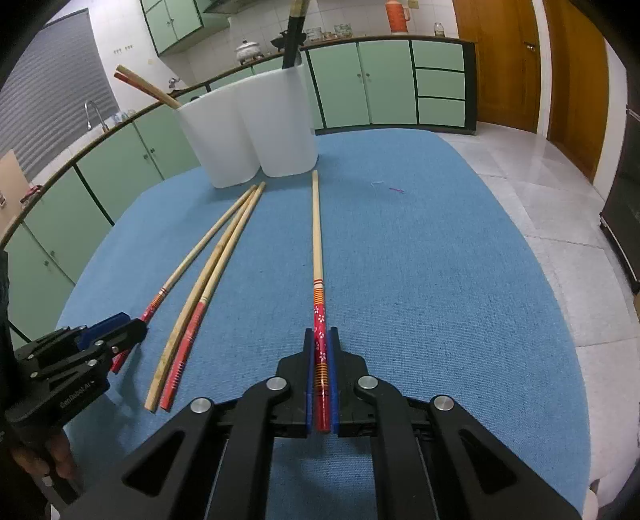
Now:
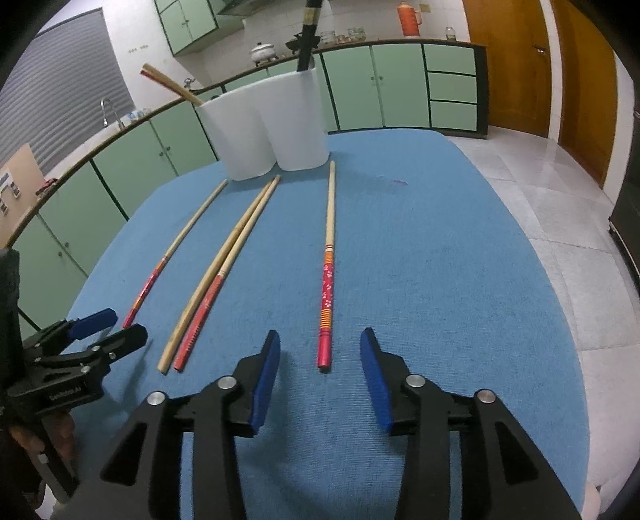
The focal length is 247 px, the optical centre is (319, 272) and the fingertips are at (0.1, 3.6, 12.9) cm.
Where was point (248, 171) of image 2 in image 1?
[230, 178]
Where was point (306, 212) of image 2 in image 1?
[293, 225]
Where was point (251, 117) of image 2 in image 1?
[233, 118]
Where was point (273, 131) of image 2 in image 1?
[256, 134]
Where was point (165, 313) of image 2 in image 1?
[150, 342]
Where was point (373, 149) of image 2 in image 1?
[364, 151]
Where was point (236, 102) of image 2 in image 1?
[216, 103]
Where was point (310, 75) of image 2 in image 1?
[295, 72]
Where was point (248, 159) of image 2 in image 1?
[230, 164]
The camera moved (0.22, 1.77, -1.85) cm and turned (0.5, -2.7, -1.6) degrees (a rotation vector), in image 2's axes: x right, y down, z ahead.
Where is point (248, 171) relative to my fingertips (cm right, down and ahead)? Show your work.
Same point in image 1: (230, 178)
Lens distortion: too large to triangulate
Depth by eye ≈ 29.9 cm
Right of the camera ≈ -9.6 cm
Down from the camera ≈ -13.4 cm
Offset = (right, down, depth) − fingertips = (-9.6, -13.4, 29.9) − (0.1, 3.6, 12.9) = (-9.7, -17.0, 17.0) cm
Between the fingers? no
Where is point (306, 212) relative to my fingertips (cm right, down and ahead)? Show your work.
Same point in image 1: (293, 225)
Lens distortion: too large to triangulate
Depth by eye ≈ 21.8 cm
Right of the camera ≈ -1.2 cm
Down from the camera ≈ -5.5 cm
Offset = (right, down, depth) − fingertips = (-1.2, -5.5, 21.8) − (0.1, 3.6, 12.9) = (-1.3, -9.1, 8.9) cm
Between the fingers? no
